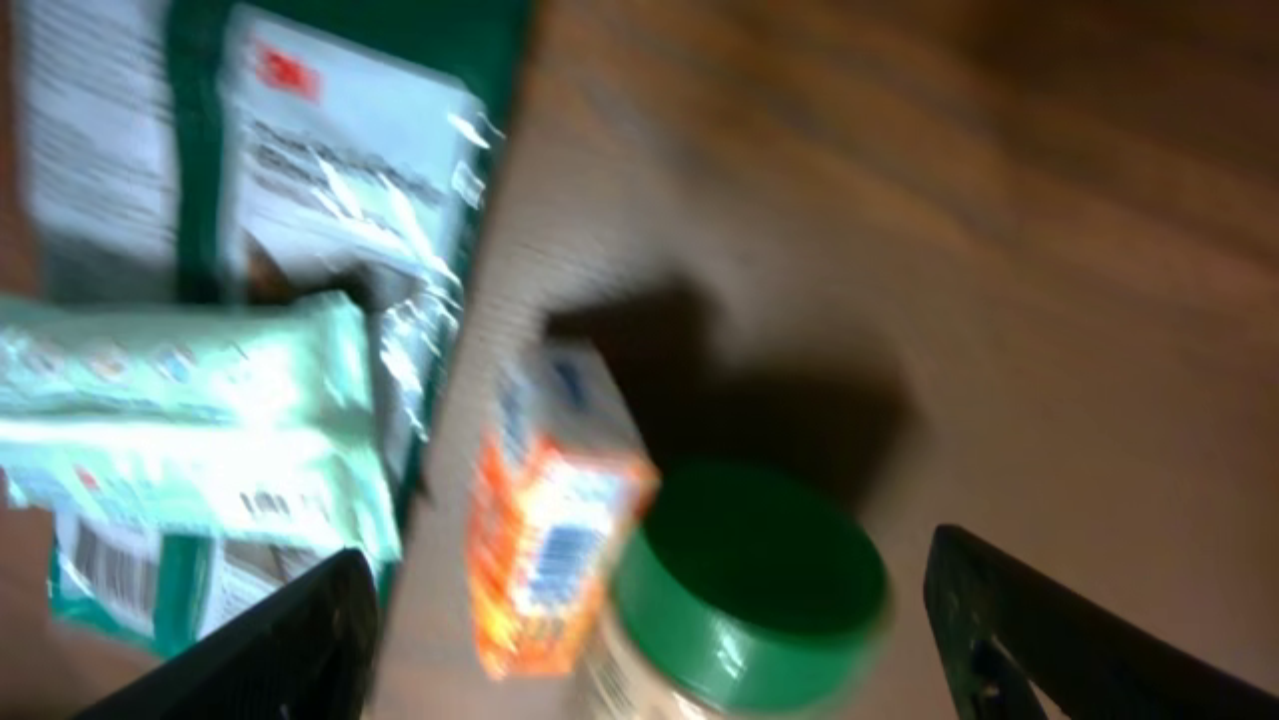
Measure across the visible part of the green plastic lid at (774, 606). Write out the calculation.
True size ≈ 5.7 cm
Edges: (639, 532), (867, 657)
Apparent size = √((867 − 639)² + (657 − 532)²) = 260 px
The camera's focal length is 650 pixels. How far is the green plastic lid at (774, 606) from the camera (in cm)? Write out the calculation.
Distance = focal length × true size / apparent size = 650 × 5.7 / 260 = 14.2 cm
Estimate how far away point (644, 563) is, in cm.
14.6
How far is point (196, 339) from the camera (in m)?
0.17
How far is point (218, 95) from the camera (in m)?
0.16
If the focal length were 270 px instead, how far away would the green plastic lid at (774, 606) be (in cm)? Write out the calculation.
Distance = focal length × true size / apparent size = 270 × 5.7 / 260 = 5.9 cm
